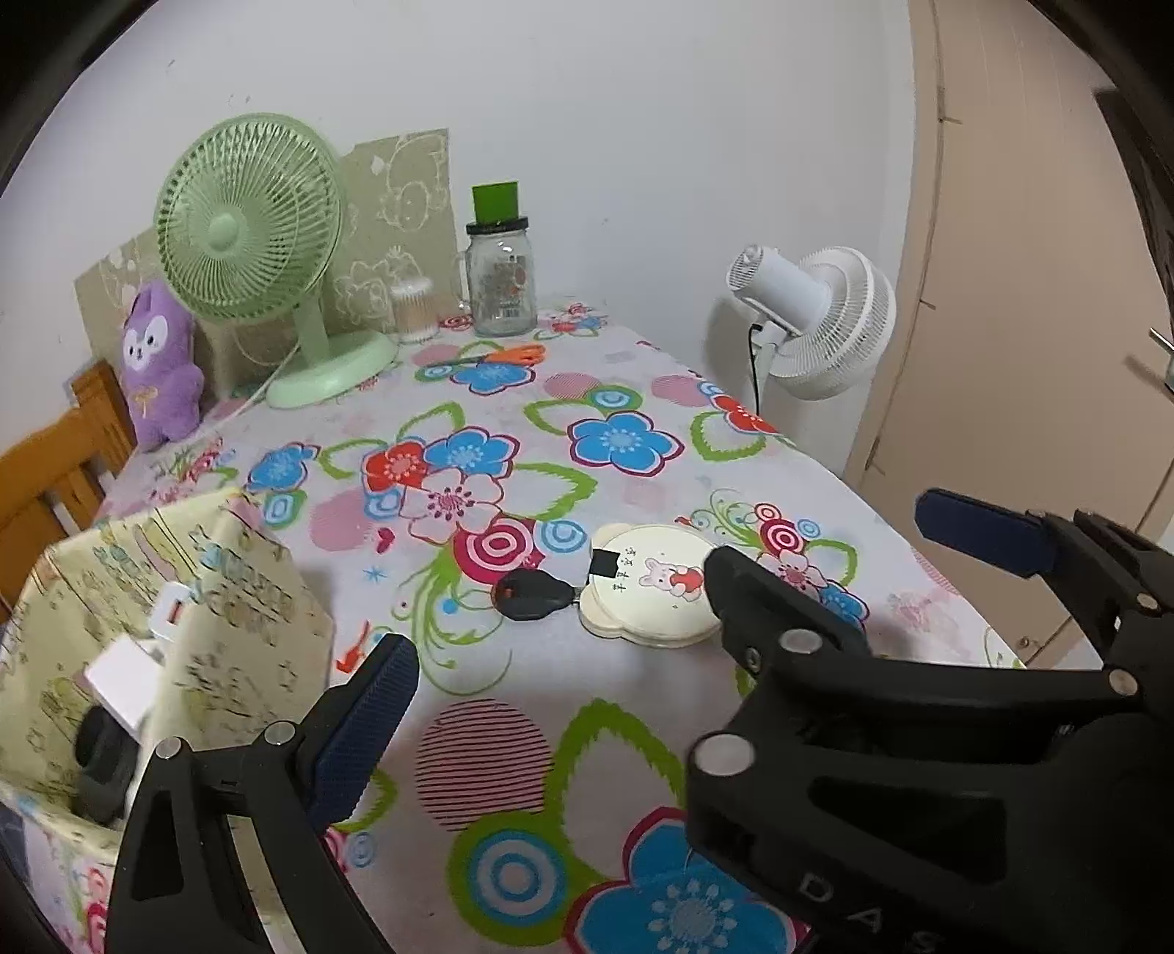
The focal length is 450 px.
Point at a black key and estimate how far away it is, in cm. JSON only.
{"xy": [533, 596], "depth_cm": 22.1}
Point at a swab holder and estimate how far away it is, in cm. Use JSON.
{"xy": [415, 312], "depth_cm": 49.3}
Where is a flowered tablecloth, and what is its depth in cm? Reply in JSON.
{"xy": [514, 698], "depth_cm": 18.4}
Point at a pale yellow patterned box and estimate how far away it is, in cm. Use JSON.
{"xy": [243, 624], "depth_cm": 12.4}
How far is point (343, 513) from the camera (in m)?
0.273
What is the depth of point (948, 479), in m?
0.907
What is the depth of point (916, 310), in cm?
83.5
